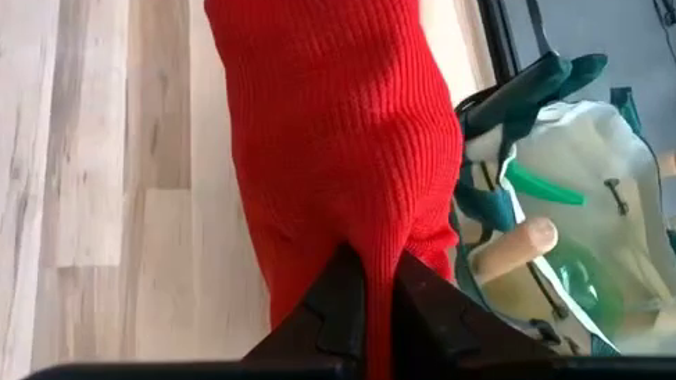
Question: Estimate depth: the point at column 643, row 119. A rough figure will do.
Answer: The image puts the point at column 643, row 119 at a depth of 2240 mm.

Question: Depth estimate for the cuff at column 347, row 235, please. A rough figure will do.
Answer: The camera is separated from the cuff at column 347, row 235 by 98 mm.

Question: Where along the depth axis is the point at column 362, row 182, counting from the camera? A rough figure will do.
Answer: Measured from the camera, the point at column 362, row 182 is 96 mm away.

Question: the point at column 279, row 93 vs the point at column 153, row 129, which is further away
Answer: Between the point at column 279, row 93 and the point at column 153, row 129, the more distant from the lens is the point at column 153, row 129.

